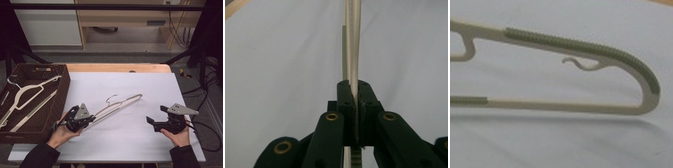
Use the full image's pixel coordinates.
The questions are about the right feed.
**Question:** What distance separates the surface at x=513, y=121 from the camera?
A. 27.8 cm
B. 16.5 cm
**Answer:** A.

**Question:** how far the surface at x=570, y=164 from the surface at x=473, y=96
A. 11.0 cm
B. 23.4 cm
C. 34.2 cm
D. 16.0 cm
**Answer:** A.

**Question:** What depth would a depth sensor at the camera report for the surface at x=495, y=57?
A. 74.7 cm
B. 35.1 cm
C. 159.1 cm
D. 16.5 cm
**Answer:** B.

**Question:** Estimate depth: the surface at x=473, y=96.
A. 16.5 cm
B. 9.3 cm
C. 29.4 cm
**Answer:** C.

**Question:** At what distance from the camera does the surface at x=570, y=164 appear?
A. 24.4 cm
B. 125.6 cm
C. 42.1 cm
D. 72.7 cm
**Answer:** A.

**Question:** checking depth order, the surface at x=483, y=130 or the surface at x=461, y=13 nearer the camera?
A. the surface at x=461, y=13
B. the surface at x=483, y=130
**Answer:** B.

